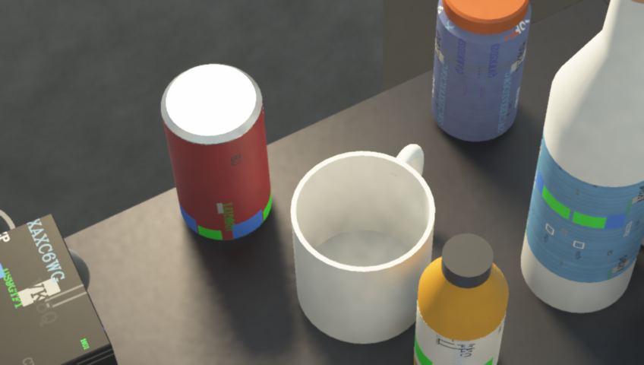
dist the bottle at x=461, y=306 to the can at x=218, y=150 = 18.8 cm
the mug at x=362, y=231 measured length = 12.9 cm
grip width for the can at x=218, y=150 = 6.4 cm
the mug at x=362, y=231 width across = 8.9 cm
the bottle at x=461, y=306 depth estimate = 81.8 cm
